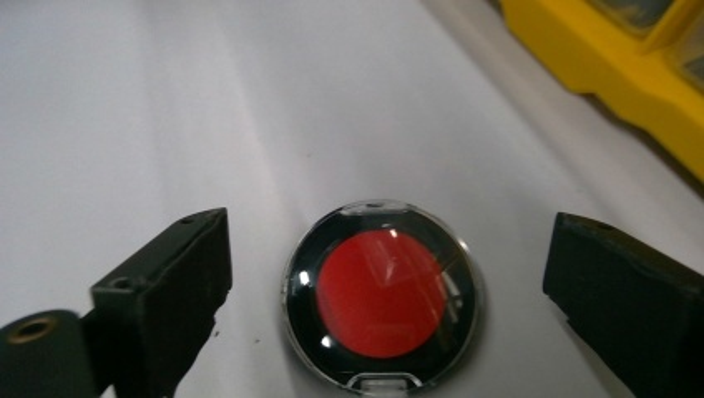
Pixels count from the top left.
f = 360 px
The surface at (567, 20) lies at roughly 14.5cm from the camera.
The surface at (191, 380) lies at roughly 11.1cm from the camera.
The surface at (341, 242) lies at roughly 12.2cm from the camera.
